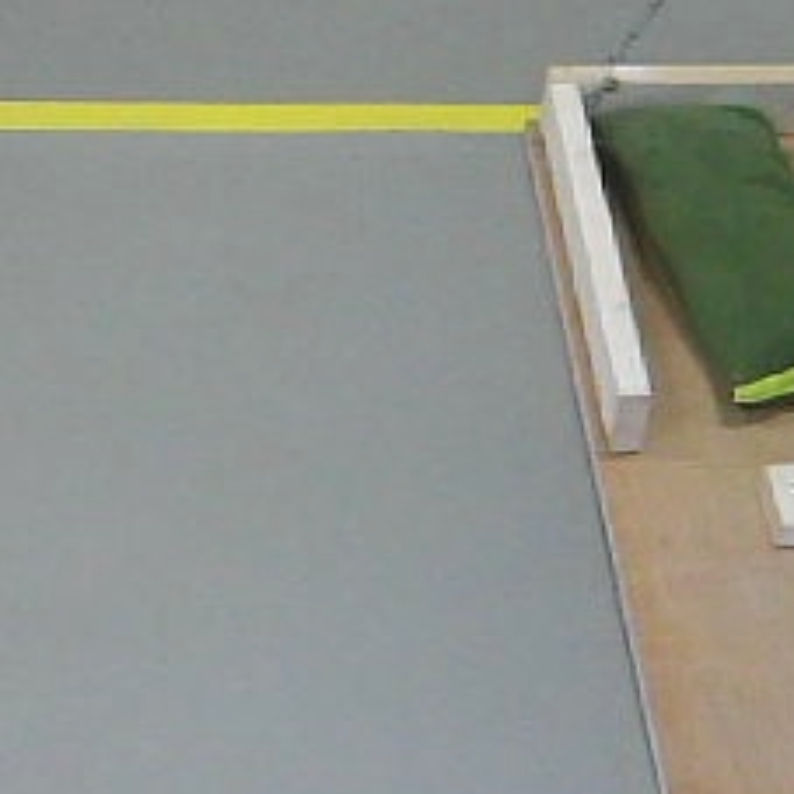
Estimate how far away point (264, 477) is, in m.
1.746
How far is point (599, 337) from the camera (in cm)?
175.1
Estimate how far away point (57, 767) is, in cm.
151.0
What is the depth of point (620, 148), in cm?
194.4
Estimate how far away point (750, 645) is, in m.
1.570
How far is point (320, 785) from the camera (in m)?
1.498
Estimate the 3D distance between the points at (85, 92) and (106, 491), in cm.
66.1
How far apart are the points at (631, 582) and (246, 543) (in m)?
0.367
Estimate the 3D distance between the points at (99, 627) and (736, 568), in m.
0.603
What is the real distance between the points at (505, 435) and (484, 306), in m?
0.200
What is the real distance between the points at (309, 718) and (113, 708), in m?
0.178
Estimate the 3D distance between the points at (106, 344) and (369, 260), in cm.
32.4
